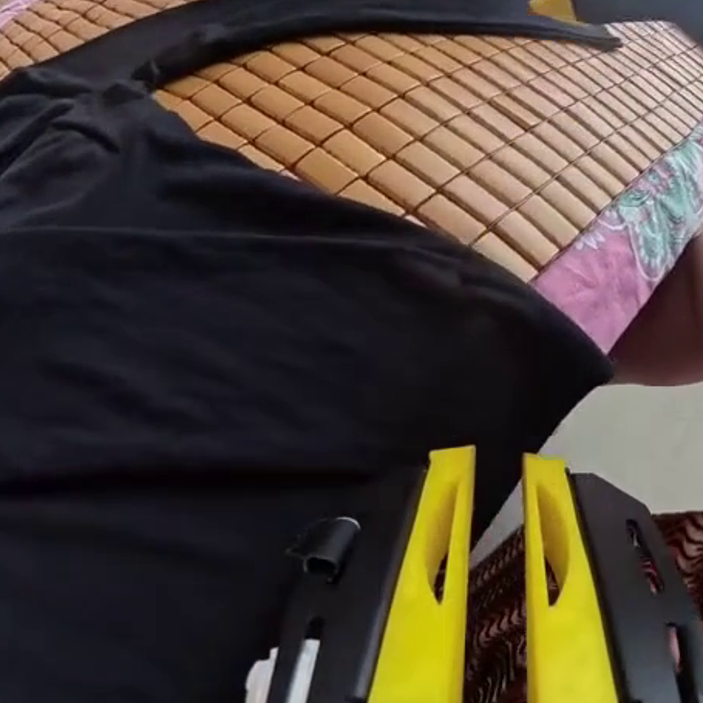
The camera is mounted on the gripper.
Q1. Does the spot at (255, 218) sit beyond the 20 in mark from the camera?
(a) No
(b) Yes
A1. a

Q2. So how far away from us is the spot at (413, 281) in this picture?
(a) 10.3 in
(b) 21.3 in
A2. a

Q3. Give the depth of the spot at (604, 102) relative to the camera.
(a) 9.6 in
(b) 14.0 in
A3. b

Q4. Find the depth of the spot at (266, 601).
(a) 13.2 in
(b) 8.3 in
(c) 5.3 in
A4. b

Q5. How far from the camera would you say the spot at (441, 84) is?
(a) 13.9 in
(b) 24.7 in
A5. a

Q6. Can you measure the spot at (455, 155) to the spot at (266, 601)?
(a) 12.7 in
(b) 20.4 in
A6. a

